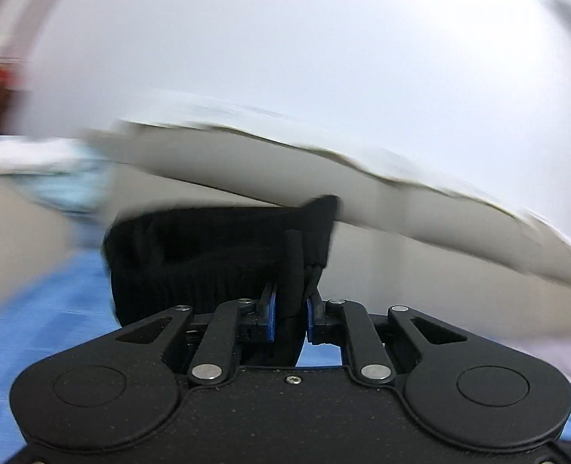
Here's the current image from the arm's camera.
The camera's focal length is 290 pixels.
Along the camera's viewing axis, the spot at (x=401, y=170) is 71.4 cm out.
The spot at (x=55, y=309) lies at roughly 32.5 cm from the camera.
The estimated distance from the spot at (x=55, y=309) to the spot at (x=469, y=26) is 129.5 cm.
The distance between the lens and the spot at (x=398, y=243) is 68.4 cm.
As for the spot at (x=209, y=90) and the spot at (x=81, y=203), the farther away is the spot at (x=209, y=90).
The z-distance from the camera to the spot at (x=469, y=26) is 64.7 cm.
